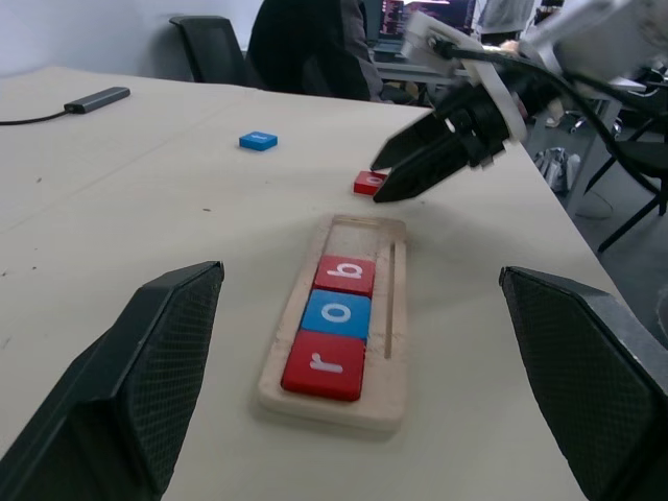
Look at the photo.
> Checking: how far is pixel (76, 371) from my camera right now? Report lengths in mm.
Around 59 mm.
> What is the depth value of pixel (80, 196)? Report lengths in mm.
The camera is 335 mm from pixel (80, 196).
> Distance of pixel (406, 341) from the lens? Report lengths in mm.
Around 203 mm.
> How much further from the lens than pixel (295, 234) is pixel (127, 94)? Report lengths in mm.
Roughly 306 mm farther from the camera.
